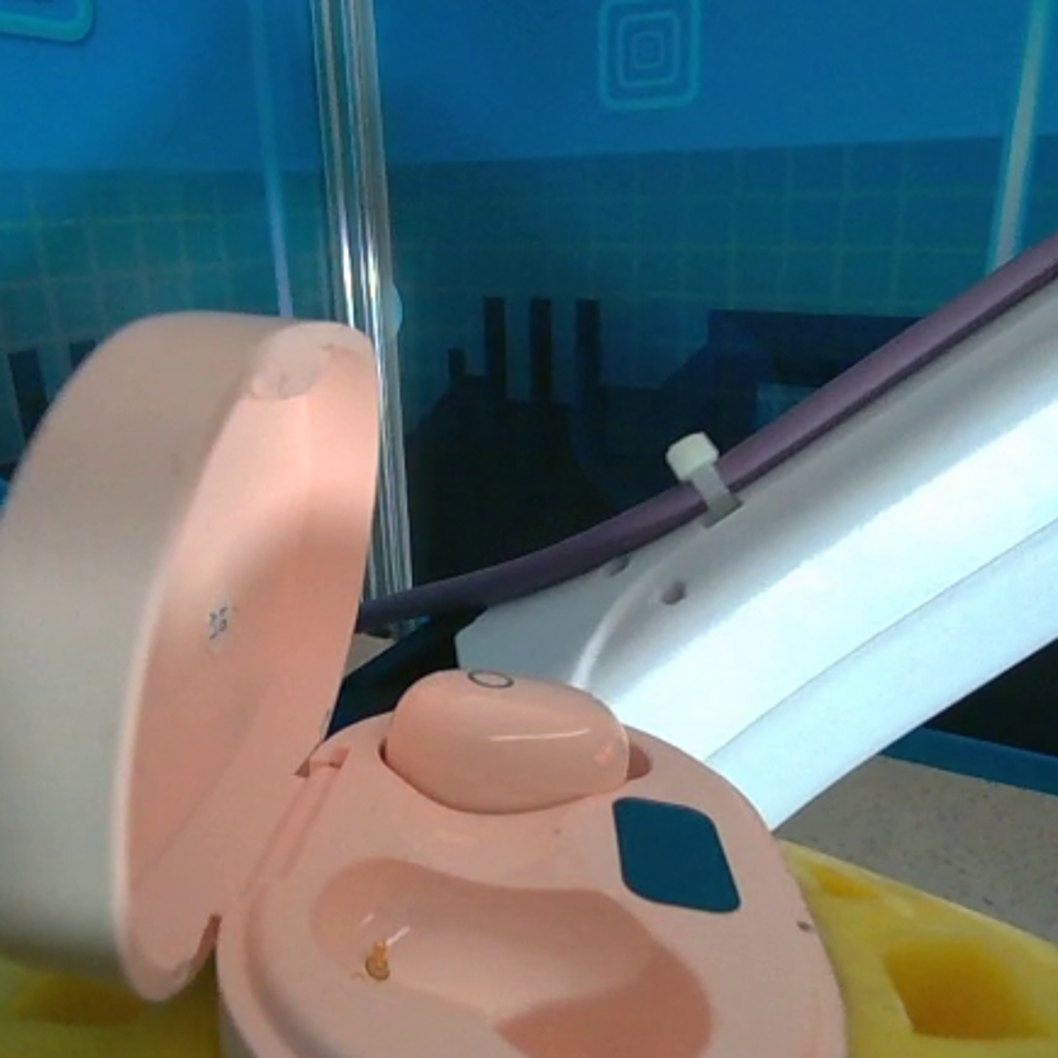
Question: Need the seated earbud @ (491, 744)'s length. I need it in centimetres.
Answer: 2.0 cm

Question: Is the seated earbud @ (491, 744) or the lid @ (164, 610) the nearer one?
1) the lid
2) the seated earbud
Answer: 1)

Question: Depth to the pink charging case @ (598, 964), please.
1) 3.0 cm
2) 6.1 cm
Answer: 2)

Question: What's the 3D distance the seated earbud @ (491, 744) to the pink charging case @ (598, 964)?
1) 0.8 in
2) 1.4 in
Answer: 1)

